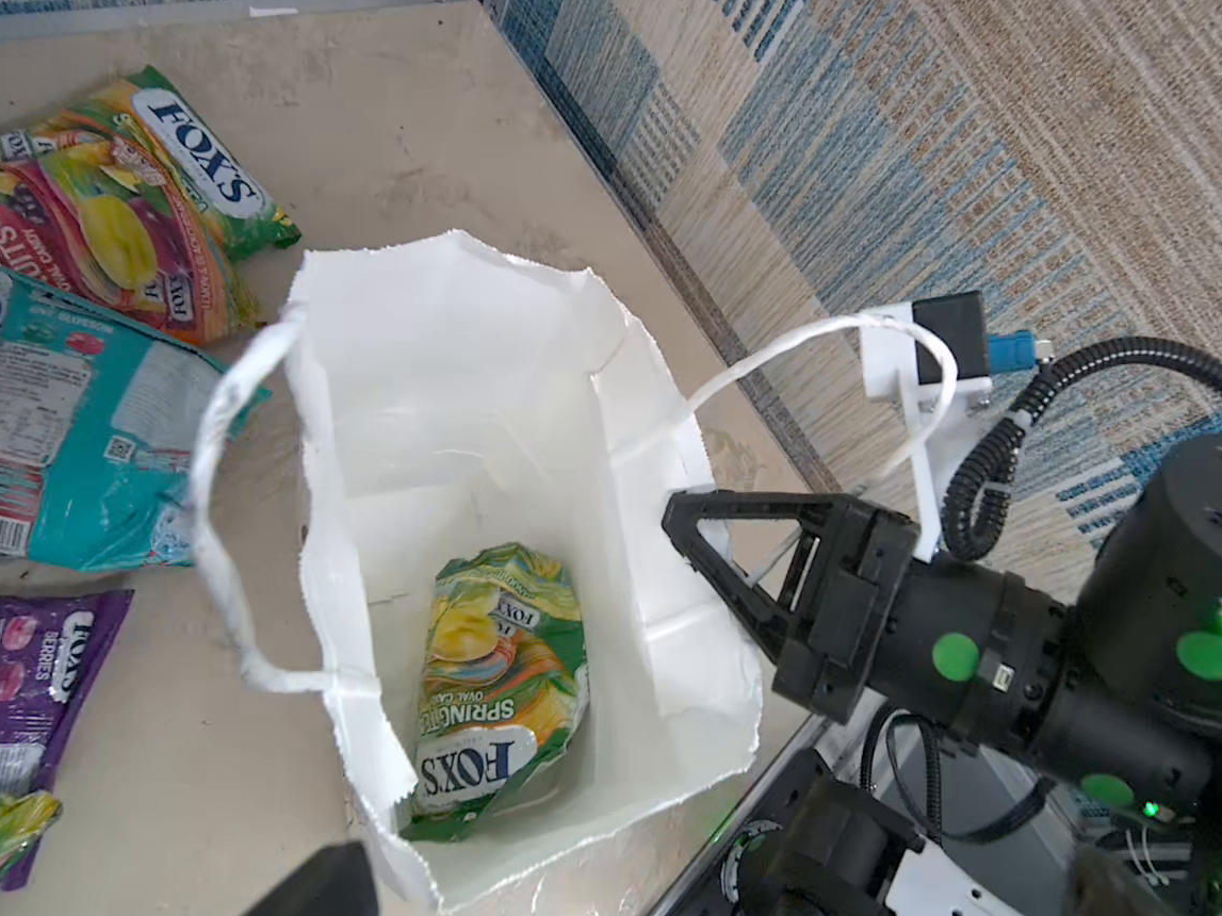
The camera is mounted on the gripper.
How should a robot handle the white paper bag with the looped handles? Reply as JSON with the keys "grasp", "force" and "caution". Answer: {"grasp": "hold it by the looped handles", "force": "gentle", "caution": "avoid tearing or crushing the paper, and keep it upright so nothing falls out"}
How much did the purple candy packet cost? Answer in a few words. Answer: Can't tell from the photo.
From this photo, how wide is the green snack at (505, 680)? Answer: Just about 3.8 inches.
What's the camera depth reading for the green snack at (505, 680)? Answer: I'd say 15.9 inches.
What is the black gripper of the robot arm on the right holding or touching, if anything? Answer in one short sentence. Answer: It appears to be holding or touching a handle of the white paper bag.
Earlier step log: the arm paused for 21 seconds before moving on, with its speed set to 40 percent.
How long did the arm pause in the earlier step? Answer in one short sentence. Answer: The arm paused for 21 seconds.
